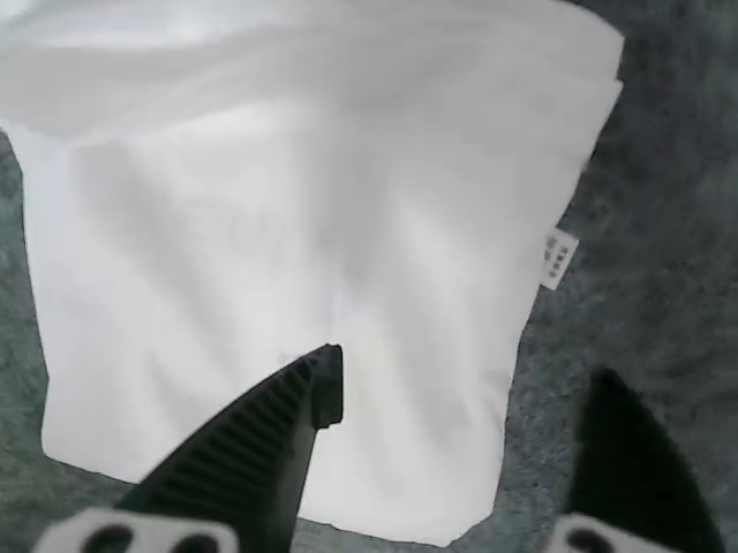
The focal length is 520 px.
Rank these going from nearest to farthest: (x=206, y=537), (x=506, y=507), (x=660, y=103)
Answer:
(x=206, y=537) → (x=660, y=103) → (x=506, y=507)

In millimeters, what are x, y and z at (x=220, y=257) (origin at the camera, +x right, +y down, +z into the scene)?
(-51, -6, 167)

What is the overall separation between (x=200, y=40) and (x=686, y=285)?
161 mm

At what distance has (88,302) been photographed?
176 mm

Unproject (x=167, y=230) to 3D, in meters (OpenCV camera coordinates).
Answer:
(-0.067, -0.015, 0.165)

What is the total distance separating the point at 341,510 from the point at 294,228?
0.369 ft

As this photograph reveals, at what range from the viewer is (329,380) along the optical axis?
11.9 centimetres

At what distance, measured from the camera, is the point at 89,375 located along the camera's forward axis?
186 millimetres

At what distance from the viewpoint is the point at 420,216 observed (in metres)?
0.16

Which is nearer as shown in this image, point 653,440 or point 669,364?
point 653,440

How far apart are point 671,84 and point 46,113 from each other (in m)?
0.18

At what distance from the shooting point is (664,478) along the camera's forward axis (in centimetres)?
8.5

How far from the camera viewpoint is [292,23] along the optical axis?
142 mm

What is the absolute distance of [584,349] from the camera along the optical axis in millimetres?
171

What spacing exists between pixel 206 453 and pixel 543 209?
0.11m

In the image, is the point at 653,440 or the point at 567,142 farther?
the point at 567,142

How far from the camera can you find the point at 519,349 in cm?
17.2

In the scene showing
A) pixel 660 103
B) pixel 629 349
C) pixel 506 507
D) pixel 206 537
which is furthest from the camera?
pixel 506 507

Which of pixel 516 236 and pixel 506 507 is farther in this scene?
pixel 506 507

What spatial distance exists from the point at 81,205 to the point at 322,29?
9.3cm

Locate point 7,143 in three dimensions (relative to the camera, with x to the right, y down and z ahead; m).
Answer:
(-0.114, -0.041, 0.159)

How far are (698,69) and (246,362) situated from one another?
0.16 metres

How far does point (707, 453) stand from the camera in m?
0.18
